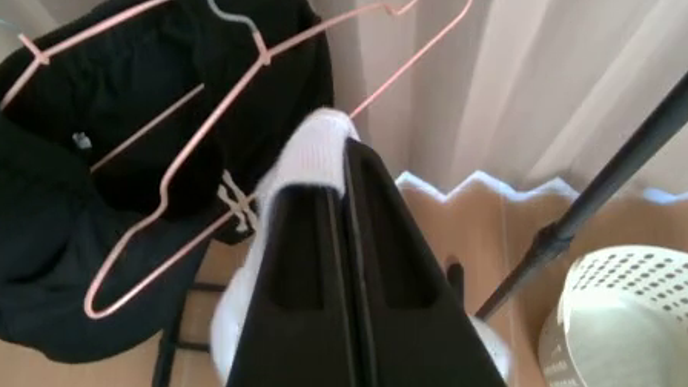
1. Can you tell if pixel (39,287) is more than 8.2 in away from the camera? Reply YES or NO.
YES
2. Estimate the distance from the camera to pixel (555,246). Give it in inches. A rough figure will do.
approximately 22 in
3. How far off is pixel (676,334) from pixel (525,358)? Give it in inches. A rough figure will do.
approximately 13 in
4. Which is farther out, pixel (6,165) or pixel (676,334)?
pixel (676,334)
5. 10 in: is pixel (8,218) farther than that from the camera? Reply YES or NO.
YES
6. Pixel (482,2): less than 40 in from camera? Reply YES or NO.
YES
7. Depth estimate for pixel (525,358), please. Give it in inches. A rough figure will do.
approximately 49 in
